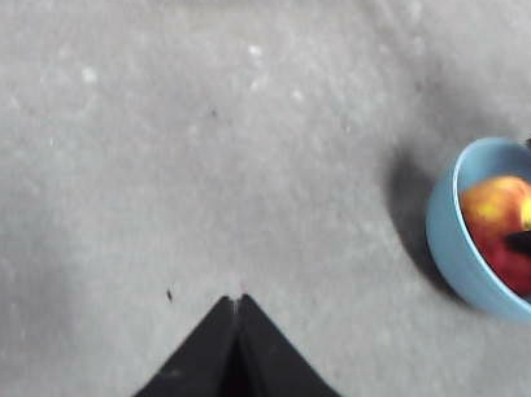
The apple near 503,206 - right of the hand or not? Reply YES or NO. YES
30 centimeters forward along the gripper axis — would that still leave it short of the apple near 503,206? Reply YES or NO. NO
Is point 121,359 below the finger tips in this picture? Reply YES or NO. YES
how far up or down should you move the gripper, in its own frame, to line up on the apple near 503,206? 7.5 centimeters down
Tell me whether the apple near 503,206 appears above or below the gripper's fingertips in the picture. above
